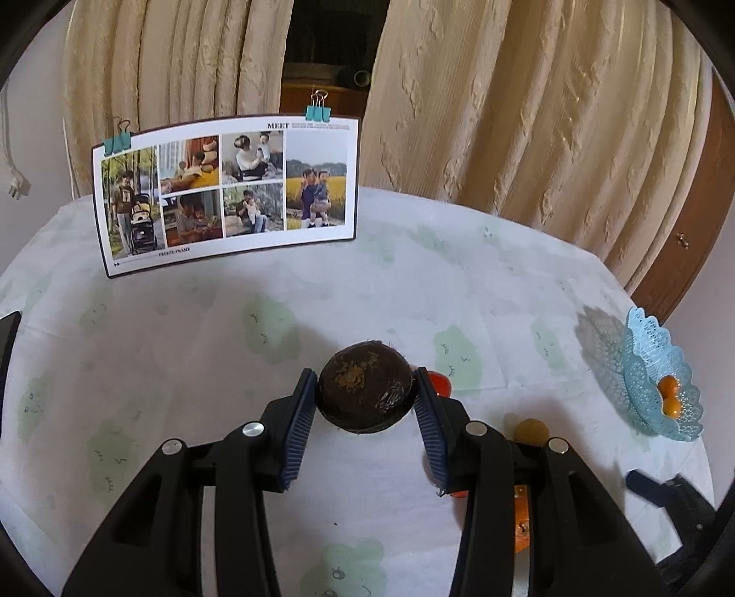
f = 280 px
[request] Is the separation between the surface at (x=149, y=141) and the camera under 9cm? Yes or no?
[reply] no
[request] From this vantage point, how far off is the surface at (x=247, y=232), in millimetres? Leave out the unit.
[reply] 272
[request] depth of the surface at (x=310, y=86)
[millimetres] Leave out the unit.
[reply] 491
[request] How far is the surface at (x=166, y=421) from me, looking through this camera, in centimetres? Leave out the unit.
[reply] 14.1
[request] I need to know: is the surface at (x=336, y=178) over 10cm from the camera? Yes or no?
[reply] yes
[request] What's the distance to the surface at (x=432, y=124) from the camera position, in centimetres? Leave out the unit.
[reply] 50.1
